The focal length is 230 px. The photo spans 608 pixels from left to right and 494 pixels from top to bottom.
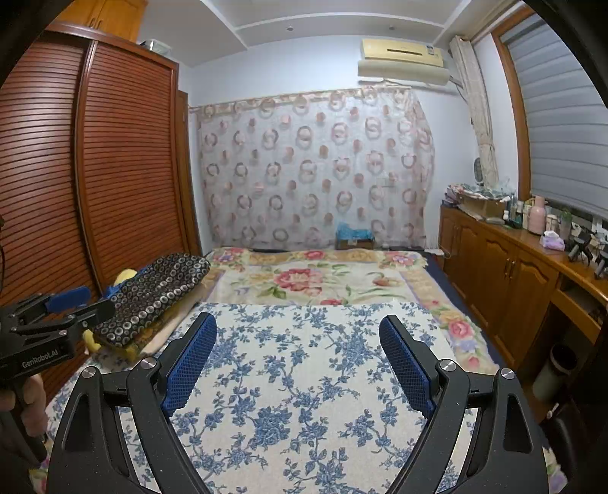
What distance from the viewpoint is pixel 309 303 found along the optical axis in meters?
0.986

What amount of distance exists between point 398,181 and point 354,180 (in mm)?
412

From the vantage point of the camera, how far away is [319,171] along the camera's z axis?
2033mm

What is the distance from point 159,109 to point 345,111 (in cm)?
153.8

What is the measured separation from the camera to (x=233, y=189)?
2.194 metres

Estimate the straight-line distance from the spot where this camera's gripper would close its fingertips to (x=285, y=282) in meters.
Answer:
1.089

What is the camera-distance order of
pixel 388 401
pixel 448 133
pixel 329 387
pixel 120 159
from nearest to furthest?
pixel 388 401
pixel 329 387
pixel 120 159
pixel 448 133

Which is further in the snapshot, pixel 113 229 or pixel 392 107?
pixel 392 107

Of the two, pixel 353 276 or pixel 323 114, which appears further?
pixel 323 114

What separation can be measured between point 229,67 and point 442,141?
7.390 feet

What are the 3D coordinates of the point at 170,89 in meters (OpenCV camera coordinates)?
(-0.797, -1.013, 1.035)

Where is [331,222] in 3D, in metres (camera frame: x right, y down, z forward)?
(0.312, -0.280, 2.155)

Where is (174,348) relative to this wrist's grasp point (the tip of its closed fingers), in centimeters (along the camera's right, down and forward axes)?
(-5.2, 0.4, -4.8)

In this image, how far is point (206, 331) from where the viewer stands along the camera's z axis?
0.344ft

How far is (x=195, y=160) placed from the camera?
6.961 feet

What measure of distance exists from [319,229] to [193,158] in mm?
1486

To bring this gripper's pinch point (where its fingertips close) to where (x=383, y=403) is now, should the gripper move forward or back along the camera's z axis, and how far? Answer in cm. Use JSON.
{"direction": "forward", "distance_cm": 11.4}

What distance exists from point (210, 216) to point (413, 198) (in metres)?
2.020

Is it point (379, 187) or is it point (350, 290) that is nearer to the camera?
point (350, 290)

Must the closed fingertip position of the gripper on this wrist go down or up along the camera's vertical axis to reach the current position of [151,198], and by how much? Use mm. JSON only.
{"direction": "up", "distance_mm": 327}

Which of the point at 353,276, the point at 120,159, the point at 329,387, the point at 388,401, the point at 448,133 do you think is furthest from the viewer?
the point at 448,133

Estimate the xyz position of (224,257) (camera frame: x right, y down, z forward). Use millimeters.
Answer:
(-486, 32, 1495)

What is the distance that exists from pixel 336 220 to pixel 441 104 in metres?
1.609

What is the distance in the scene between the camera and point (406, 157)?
1.812m

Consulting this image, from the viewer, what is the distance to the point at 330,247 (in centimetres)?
223.3

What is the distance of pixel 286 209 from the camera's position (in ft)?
7.162

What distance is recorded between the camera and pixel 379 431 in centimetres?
20.5
